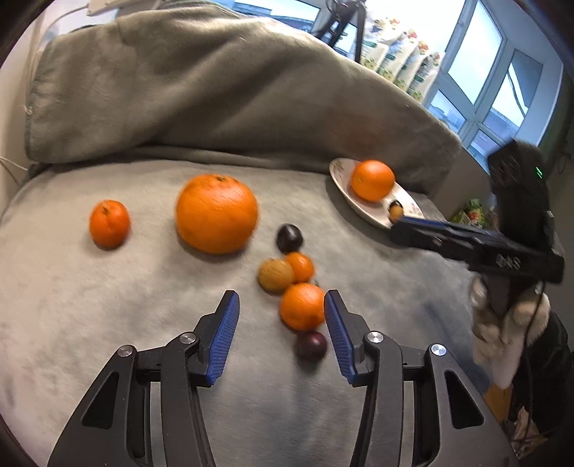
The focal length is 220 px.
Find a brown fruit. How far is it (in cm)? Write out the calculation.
Position in the image: (275, 275)
Edge pixels: (262, 288), (288, 262)
Span in the image = √((288 - 262)² + (288 - 262)²) = 37 px
Real span ≈ 2.9 cm
Distance = focal length · real span / span in the image = 220 · 2.9 / 37 = 17.2 cm
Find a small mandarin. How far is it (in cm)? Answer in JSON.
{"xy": [109, 223], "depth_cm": 14.0}
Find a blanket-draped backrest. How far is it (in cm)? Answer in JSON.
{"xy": [215, 90], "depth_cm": 19.9}
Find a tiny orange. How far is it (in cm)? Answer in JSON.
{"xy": [300, 267], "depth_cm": 18.6}
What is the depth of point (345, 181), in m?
0.332
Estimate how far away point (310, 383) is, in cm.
13.3
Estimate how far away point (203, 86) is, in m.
0.188
